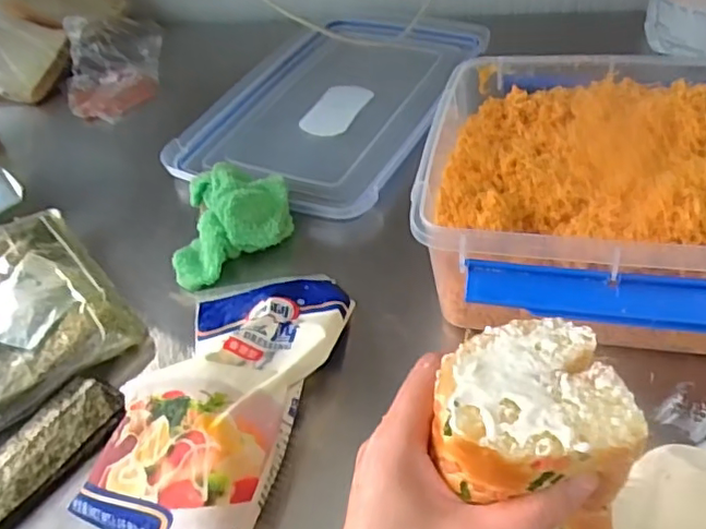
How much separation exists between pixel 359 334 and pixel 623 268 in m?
0.215

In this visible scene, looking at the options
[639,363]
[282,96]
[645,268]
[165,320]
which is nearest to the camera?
[645,268]

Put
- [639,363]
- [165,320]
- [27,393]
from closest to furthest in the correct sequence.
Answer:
1. [639,363]
2. [27,393]
3. [165,320]

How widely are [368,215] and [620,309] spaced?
285 mm

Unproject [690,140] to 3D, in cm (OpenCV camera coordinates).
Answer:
(25.2, -9.3, 44.9)

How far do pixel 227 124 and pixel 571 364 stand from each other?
570 millimetres

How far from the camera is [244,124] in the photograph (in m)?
0.741

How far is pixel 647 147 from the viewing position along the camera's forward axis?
0.450 meters

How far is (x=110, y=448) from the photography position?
1.365 feet

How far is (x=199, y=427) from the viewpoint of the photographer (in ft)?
1.316

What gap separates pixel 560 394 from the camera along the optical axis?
25.6cm

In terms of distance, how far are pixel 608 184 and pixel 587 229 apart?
0.048 meters

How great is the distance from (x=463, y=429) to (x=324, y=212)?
1.251 ft

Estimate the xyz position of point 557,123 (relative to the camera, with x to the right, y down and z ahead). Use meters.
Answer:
(0.168, -0.116, 0.506)

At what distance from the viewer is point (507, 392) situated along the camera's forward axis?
25.6 centimetres

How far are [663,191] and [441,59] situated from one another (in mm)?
444

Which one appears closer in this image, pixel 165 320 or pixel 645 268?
pixel 645 268

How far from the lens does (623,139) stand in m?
0.460

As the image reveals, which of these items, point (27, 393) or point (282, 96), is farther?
point (282, 96)

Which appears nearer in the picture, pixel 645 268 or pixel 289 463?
pixel 645 268

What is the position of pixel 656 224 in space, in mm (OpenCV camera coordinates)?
(197, -26, 393)

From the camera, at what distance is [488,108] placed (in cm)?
54.8

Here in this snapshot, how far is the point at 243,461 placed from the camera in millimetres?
395
